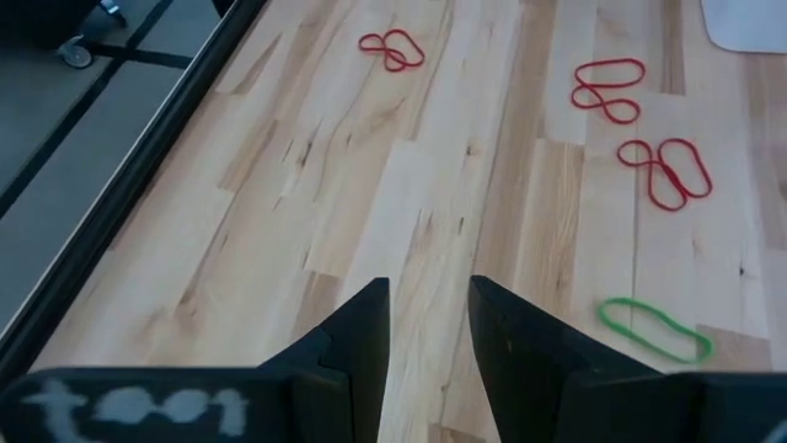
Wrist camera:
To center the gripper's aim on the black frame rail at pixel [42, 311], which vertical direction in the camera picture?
Down in the wrist-cam view.
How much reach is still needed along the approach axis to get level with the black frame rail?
That'd be 185 mm.
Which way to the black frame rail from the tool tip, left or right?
Left, as far as I can tell.
